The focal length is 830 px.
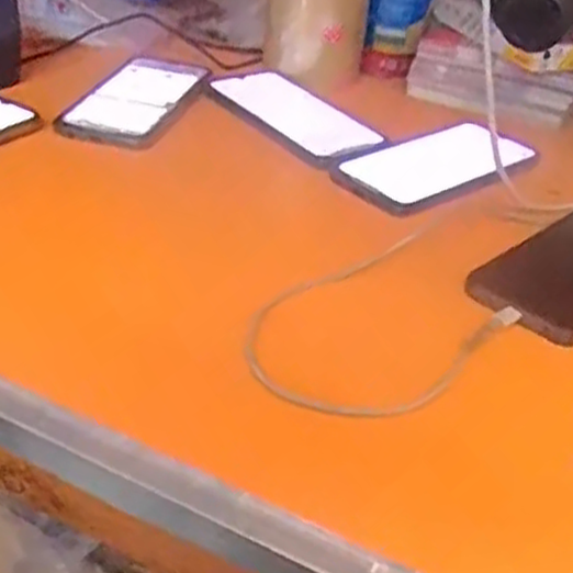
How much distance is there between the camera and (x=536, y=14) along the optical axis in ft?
1.693

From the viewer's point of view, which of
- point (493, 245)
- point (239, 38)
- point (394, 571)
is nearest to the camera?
point (394, 571)

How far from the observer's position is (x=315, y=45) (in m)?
0.801

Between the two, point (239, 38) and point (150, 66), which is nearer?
point (150, 66)

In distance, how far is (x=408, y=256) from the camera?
0.522 m

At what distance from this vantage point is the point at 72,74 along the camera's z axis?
2.651 feet

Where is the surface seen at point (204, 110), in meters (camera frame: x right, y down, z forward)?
(-0.068, -0.147, 0.697)

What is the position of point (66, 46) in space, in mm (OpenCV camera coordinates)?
(-217, -236, 821)

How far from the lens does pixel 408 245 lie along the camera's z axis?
53.1 cm

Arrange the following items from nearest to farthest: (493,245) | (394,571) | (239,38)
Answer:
(394,571) < (493,245) < (239,38)

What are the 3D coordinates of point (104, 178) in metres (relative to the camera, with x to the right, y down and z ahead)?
(-0.155, -0.092, 0.710)

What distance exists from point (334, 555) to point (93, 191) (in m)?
0.483

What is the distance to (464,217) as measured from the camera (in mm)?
588

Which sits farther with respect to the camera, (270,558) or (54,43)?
(54,43)

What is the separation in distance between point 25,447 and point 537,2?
1.284 ft

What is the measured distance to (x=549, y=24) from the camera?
52.0 centimetres

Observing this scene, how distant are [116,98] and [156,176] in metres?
0.083

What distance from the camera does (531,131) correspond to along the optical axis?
74.2cm

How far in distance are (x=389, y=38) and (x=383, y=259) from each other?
397mm

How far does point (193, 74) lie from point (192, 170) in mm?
114

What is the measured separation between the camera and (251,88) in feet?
2.600

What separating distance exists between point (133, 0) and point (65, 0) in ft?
0.260
